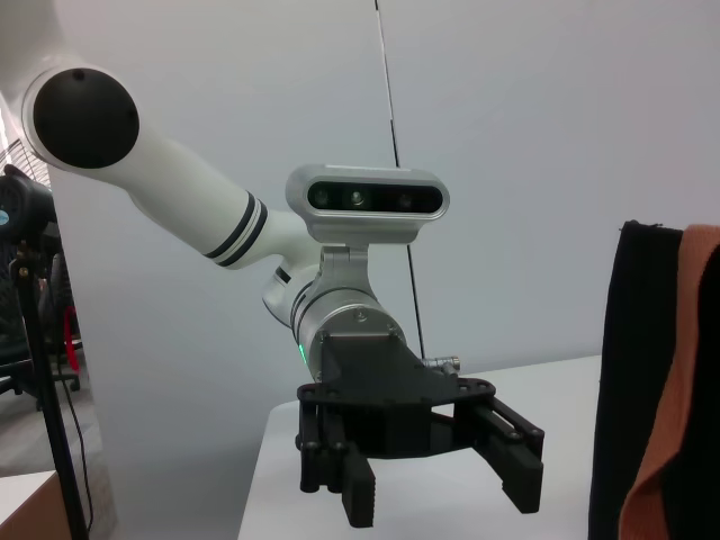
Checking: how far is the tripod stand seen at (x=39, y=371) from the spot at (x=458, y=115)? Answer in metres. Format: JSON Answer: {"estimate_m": 1.266}
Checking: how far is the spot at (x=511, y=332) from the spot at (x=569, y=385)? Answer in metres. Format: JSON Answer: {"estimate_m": 0.123}
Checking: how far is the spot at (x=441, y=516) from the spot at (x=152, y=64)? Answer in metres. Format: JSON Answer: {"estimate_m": 0.567}
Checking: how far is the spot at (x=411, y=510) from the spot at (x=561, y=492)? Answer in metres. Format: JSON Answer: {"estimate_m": 0.114}
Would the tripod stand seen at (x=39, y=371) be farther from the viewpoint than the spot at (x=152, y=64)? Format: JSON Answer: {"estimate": true}
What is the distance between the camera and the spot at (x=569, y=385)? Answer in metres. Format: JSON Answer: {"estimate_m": 0.727}
